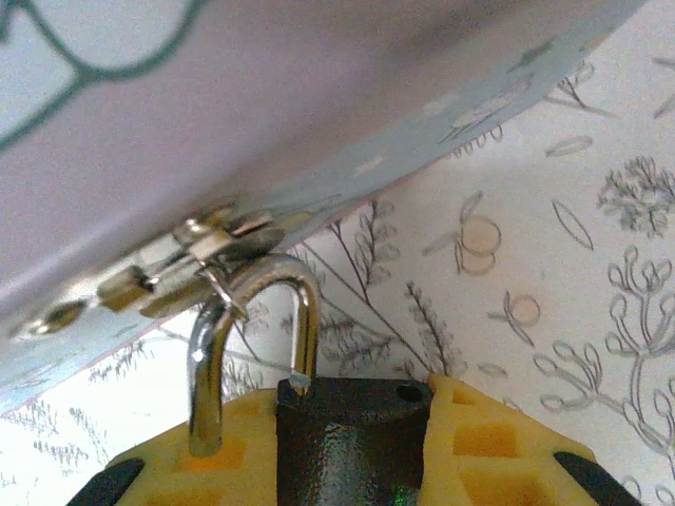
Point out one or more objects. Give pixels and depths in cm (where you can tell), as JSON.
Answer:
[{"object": "tin", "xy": [211, 95]}, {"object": "padlock", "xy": [353, 427], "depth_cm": 7.6}]

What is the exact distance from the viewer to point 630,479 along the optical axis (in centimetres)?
9.4

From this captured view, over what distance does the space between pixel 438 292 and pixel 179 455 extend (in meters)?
0.063

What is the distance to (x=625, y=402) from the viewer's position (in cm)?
9.5

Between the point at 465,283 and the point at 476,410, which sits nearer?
the point at 476,410

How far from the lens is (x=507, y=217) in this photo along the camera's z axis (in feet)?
0.319

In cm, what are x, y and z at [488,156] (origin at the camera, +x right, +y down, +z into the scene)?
(3.5, -2.3, 9.8)

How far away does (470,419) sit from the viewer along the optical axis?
7.3 centimetres

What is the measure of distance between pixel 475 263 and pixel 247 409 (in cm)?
6.0

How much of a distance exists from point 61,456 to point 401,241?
0.100 metres

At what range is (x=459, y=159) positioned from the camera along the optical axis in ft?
0.322

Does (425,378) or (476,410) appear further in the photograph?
(425,378)

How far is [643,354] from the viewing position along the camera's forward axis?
0.095 metres

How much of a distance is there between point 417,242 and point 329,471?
0.052 m

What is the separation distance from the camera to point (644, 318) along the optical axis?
9.5cm

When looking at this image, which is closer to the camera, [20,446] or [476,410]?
[476,410]

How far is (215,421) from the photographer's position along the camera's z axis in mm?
66

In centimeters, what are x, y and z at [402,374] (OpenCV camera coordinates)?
(1.5, 2.9, 9.8)
